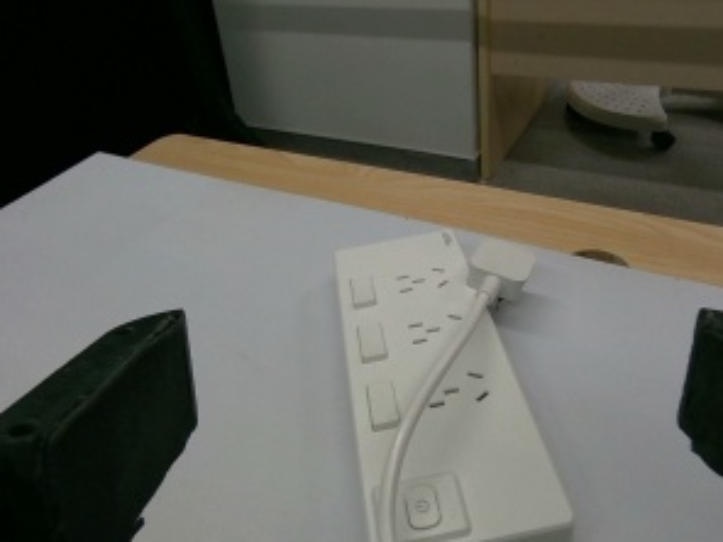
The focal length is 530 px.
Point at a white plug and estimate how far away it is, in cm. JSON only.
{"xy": [499, 260], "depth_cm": 32.0}
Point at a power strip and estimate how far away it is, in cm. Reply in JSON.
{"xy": [482, 506], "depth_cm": 22.3}
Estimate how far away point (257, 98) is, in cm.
185.4
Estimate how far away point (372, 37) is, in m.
1.510
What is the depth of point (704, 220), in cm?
136.6
